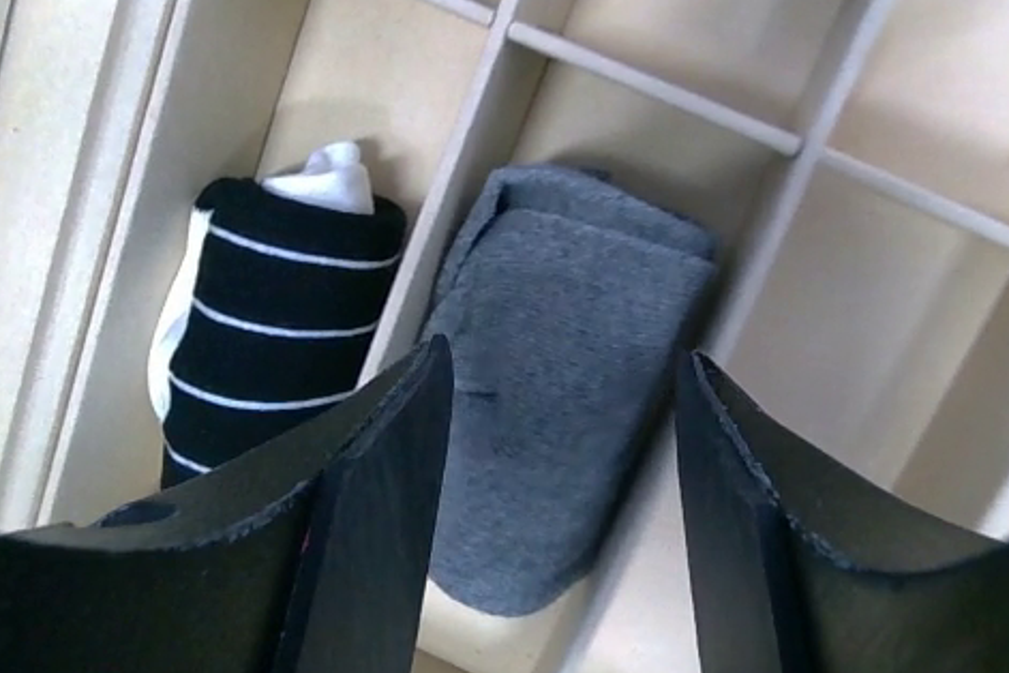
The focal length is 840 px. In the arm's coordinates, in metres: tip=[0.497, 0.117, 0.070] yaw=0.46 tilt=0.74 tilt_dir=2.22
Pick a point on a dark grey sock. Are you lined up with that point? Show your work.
Dark grey sock: at (573, 283)
Where the gripper would land, going straight down: (570, 359)
Error right in the picture ≈ 0.000 m
Error up in the picture ≈ 0.014 m
Picture right, in the arm's axes = (cos(yaw), sin(yaw)) = (cos(0.46), sin(0.46)) = (0.896, 0.444)
Picture up, in the arm's axes = (-sin(yaw), cos(yaw)) = (-0.444, 0.896)
Move = error right * picture right + error up * picture up = 0.000 * (0.896, 0.444) + 0.014 * (-0.444, 0.896) = (-0.006, 0.013) m
New position = tip + move = (0.497, 0.117) + (-0.006, 0.013) = (0.491, 0.130) m
Distance to move = sqrt((-0.006)^2 + 0.013^2) = 0.014 m
Lined up (within 0.02 m)? 0.014 < 0.02, so yes
